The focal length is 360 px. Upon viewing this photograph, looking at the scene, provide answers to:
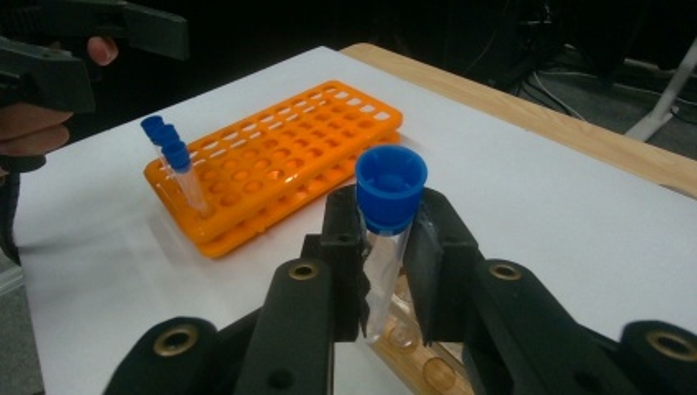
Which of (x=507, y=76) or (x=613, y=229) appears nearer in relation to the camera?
(x=613, y=229)

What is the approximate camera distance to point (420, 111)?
46.8 centimetres

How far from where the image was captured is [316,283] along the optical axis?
64mm

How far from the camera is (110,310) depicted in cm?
28.9

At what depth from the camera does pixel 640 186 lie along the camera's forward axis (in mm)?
343

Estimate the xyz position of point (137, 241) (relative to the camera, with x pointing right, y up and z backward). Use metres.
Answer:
(-0.202, -0.042, -0.341)

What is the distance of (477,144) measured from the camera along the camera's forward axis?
0.410 m

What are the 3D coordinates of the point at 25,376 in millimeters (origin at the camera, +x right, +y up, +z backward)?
(-873, -485, -965)

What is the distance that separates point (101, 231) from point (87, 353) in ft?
0.435

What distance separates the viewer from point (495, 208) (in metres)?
0.337

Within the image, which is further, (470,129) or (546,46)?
(546,46)

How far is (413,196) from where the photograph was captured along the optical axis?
0.223ft

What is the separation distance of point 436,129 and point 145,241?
34.1 cm

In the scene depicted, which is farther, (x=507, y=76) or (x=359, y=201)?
(x=507, y=76)

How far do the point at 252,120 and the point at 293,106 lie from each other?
0.050 metres

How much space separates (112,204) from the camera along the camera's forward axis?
381 millimetres

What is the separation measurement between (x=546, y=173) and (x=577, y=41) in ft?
5.979
